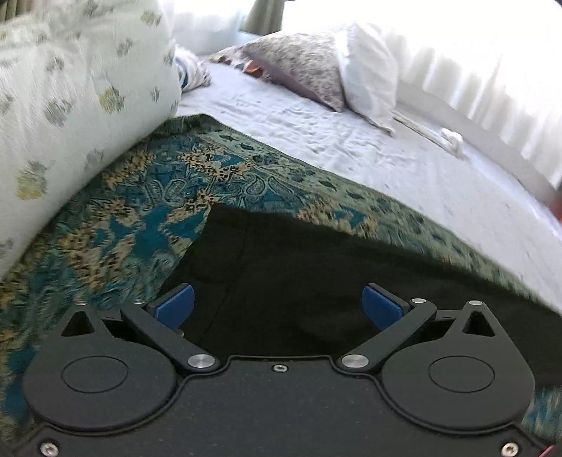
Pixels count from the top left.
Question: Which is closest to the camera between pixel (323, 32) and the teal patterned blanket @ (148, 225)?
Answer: The teal patterned blanket @ (148, 225).

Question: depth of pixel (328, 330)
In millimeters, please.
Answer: ~238 mm.

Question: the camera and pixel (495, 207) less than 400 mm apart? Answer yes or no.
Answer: No.

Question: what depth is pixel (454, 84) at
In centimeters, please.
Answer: ~104.4 cm.

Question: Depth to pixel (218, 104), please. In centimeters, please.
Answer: ~61.6 cm.

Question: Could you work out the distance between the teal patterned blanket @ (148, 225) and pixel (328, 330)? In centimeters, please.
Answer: ~23.3 cm.

